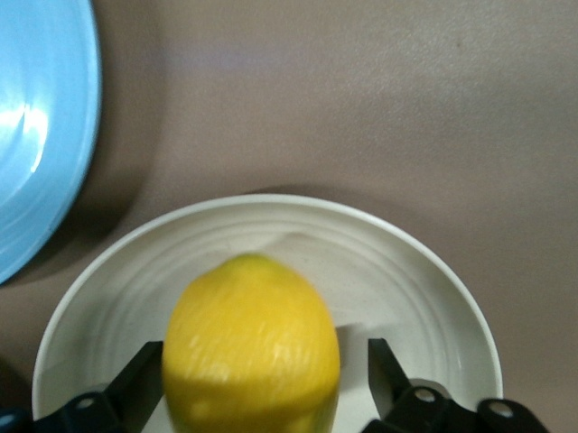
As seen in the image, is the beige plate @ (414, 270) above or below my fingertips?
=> above
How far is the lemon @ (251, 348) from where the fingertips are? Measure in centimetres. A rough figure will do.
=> 4 centimeters
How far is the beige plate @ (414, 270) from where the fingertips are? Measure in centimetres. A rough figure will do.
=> 8 centimeters
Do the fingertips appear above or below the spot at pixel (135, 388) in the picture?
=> above
